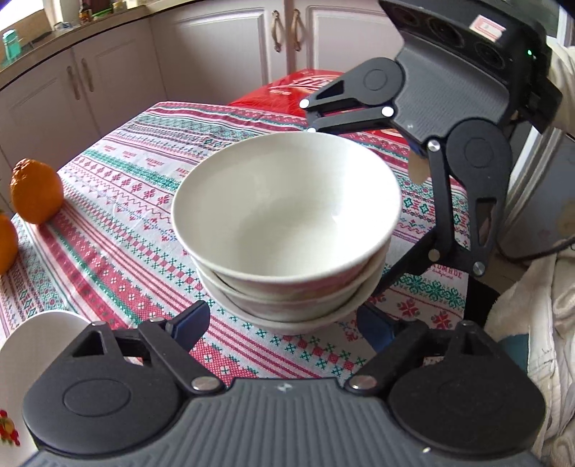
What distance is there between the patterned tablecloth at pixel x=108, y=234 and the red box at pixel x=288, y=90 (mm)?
Roughly 430 millimeters
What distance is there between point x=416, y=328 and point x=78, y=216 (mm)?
Roughly 354 millimeters
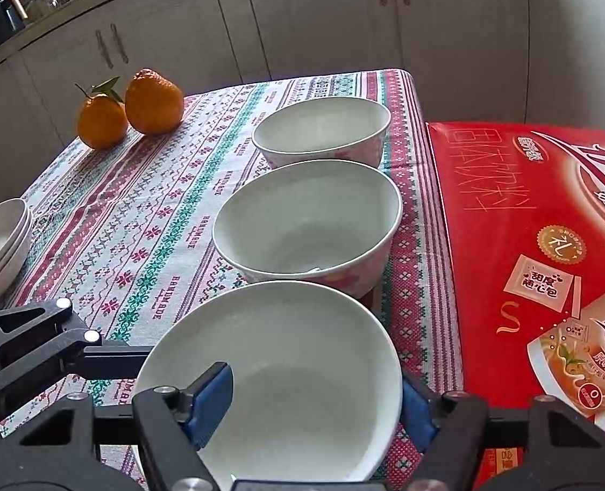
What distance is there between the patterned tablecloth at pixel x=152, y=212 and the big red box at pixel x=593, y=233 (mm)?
Roughly 380 millimeters
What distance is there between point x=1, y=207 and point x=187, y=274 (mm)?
Roughly 308 millimeters
